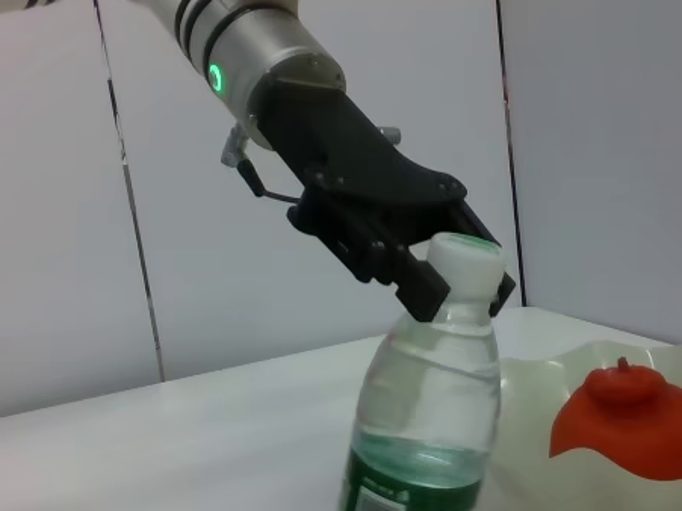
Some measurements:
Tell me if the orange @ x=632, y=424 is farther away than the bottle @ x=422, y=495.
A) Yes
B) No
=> A
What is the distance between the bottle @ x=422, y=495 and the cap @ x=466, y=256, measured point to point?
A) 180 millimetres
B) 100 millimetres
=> B
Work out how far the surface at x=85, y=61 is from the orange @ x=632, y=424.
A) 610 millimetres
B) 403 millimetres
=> A
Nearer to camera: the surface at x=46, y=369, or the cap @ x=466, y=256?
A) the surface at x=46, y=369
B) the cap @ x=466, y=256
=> B
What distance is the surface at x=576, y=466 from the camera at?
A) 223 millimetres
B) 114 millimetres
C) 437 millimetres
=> C
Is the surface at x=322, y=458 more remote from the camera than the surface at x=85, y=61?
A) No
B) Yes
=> A
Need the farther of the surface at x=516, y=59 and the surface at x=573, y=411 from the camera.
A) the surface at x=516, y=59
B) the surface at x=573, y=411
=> A
